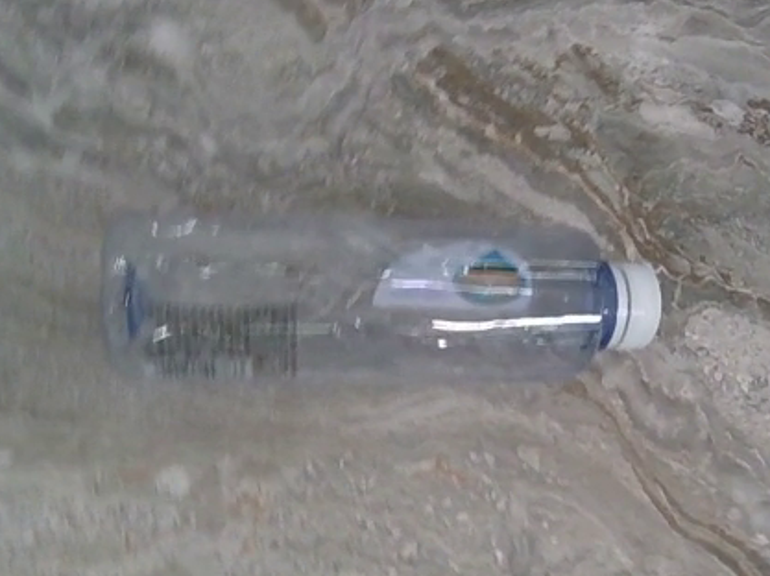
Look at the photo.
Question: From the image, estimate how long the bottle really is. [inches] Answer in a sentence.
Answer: Measured along its longest side, the bottle is about 7.0 inches.

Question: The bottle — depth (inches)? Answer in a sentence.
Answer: From the look of it, the bottle is 8.4 inches from the camera.

